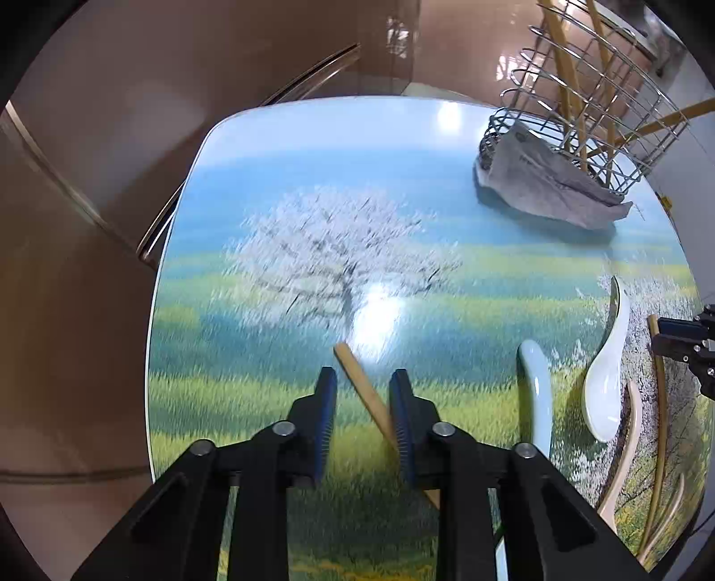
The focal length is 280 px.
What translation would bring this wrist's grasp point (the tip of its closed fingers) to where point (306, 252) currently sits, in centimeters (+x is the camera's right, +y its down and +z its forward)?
(-2.9, -6.2, 1.0)

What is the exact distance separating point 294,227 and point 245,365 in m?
0.078

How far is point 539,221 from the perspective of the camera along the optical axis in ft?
0.500

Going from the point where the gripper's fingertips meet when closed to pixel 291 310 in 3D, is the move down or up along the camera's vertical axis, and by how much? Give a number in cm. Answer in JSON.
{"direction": "up", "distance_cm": 3.2}

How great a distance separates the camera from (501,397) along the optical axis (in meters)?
0.115

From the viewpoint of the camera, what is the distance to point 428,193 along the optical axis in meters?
0.156

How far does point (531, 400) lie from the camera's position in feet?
0.368

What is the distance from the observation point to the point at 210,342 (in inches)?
4.83

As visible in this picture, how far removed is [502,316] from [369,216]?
90 mm

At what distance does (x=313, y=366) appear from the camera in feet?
0.395

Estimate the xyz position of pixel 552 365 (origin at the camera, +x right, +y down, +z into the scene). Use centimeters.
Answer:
(10.3, 3.3, 12.0)

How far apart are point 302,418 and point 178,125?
241 mm

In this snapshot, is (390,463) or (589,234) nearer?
(390,463)

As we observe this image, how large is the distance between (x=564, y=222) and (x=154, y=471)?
0.302 m

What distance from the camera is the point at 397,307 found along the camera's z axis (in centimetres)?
13.1

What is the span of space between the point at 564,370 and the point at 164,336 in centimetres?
22.2

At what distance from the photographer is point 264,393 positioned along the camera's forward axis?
0.116 metres

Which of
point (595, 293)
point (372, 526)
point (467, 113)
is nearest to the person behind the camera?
point (372, 526)

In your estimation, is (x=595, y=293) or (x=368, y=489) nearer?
(x=368, y=489)

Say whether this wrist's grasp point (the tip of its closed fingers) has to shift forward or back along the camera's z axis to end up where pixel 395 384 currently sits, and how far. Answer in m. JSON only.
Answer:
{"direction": "back", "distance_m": 0.022}

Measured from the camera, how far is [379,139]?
0.173 m

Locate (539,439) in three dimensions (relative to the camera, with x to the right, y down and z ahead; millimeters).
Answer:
(86, 65, 101)

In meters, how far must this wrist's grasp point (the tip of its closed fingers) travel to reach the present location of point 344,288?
0.043

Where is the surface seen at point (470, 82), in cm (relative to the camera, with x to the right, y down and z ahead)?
(43.8, -89.8, 77.7)

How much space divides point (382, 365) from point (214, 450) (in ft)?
0.259

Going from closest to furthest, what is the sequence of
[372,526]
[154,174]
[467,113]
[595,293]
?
[372,526] < [595,293] < [154,174] < [467,113]

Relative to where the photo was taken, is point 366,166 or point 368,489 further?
point 366,166
